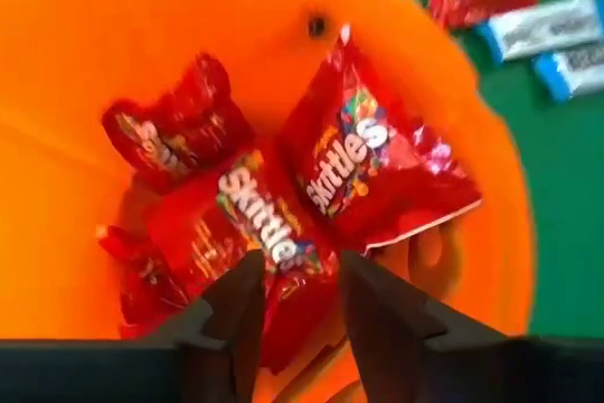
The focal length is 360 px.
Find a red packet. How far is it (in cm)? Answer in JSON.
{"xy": [386, 185], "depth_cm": 12.9}
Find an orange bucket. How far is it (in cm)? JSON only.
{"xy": [28, 62], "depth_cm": 12.0}
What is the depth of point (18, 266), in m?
0.14
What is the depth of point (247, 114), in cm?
19.8
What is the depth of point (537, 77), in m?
0.24
